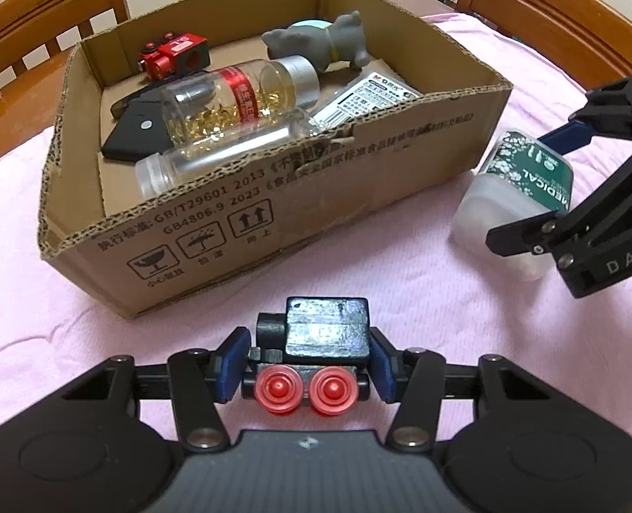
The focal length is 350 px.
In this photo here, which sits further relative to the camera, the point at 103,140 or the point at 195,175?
the point at 103,140

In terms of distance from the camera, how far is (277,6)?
281 millimetres

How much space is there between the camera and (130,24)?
0.226 meters

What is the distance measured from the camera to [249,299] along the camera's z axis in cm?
17.9

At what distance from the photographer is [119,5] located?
491 millimetres

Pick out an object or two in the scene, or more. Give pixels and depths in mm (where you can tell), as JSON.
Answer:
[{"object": "capsule bottle", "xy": [242, 96], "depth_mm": 171}, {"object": "clear tube", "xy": [217, 157]}, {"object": "cardboard box", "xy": [264, 218], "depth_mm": 154}, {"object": "grey animal toy", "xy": [325, 40], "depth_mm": 213}, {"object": "red toy train", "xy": [173, 54], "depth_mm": 234}]

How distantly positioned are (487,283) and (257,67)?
18.2 cm

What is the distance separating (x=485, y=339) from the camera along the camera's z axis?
0.169 metres

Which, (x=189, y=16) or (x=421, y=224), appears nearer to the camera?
(x=421, y=224)

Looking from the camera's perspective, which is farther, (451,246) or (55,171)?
(451,246)

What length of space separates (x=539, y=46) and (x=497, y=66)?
0.217 m

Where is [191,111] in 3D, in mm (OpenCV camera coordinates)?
(-64, -75, 162)

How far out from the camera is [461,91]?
148 millimetres

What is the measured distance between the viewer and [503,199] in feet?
0.533

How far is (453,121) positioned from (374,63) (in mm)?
135

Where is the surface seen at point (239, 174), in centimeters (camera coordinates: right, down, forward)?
(-2.8, -3.0, 12.4)

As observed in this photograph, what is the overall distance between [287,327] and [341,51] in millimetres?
197

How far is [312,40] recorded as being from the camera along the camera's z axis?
0.210 meters
